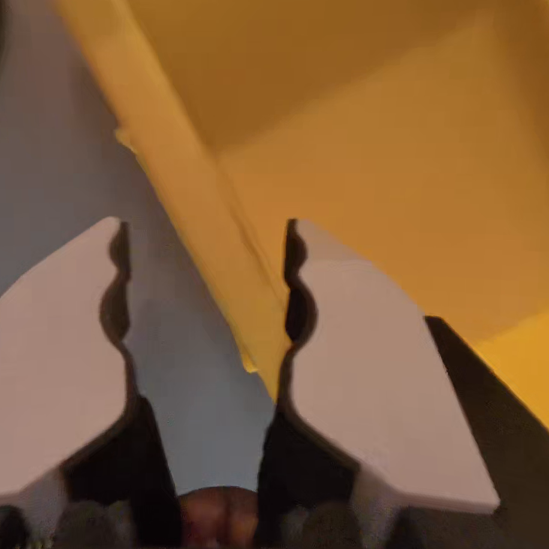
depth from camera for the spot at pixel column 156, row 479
0.189 meters

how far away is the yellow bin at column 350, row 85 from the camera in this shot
0.175 meters

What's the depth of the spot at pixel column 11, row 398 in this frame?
0.071 meters

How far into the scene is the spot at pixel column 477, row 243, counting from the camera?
0.195 meters

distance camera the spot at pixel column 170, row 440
0.193 meters

